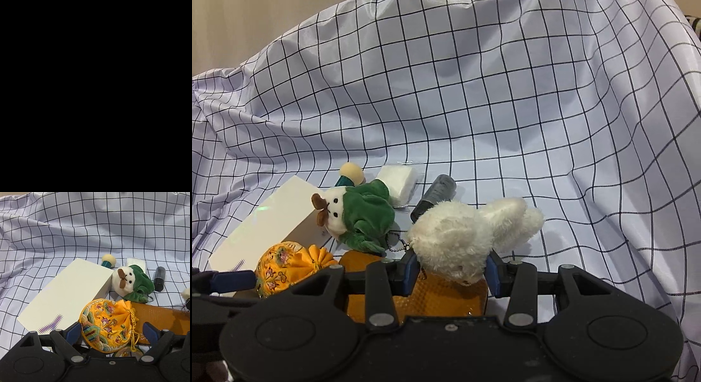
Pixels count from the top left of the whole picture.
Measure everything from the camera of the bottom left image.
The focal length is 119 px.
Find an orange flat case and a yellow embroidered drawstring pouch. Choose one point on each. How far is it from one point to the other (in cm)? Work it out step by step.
Orange flat case: pixel (164, 320), depth ≈ 20.1 cm
Yellow embroidered drawstring pouch: pixel (107, 325), depth ≈ 14.9 cm
Gap across the image ≈ 10.1 cm
Depth gap = 20.1 − 14.9 = 5.2 cm
Total distance = √(gap across the image² + depth gap²) = √(10.1² + 5.2²) = 11.4 cm
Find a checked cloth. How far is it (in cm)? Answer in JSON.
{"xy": [96, 232], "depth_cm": 29.9}
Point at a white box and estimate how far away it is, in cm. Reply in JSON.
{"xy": [65, 294], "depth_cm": 18.5}
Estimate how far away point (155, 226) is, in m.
0.296
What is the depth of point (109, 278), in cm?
22.0
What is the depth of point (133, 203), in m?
0.246
